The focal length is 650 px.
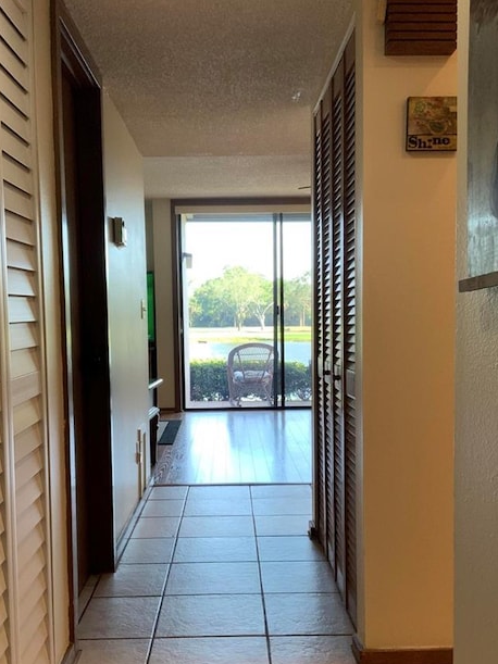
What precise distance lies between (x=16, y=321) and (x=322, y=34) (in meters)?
1.61

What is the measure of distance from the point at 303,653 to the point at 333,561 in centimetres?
66

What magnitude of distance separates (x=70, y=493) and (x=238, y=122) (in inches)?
90.6

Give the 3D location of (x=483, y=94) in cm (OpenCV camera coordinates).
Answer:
(36, -36, 103)

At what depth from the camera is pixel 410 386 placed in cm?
210

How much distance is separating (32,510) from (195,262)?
21.2ft

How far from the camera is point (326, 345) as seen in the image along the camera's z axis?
2.90 meters

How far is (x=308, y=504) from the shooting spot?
3896 millimetres

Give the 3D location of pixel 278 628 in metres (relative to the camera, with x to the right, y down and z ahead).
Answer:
(0.11, 1.10, 2.34)

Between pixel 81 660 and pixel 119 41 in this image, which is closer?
pixel 81 660

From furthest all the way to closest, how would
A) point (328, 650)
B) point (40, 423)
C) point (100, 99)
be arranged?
point (100, 99) → point (328, 650) → point (40, 423)

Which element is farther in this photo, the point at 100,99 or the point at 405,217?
the point at 100,99

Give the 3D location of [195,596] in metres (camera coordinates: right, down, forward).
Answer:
(-0.22, 1.10, 2.61)

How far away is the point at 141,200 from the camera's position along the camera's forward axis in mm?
4284

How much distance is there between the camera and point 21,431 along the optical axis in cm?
166

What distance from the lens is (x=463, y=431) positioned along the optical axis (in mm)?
1148

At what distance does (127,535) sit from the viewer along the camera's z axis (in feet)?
10.9

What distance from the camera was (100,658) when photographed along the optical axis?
6.97ft

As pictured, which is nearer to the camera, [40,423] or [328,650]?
[40,423]

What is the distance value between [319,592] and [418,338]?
48.2 inches

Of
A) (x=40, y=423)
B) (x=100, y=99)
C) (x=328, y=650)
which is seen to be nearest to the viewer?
(x=40, y=423)

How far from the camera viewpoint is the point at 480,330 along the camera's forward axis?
1073 mm

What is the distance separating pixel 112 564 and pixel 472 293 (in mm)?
2319
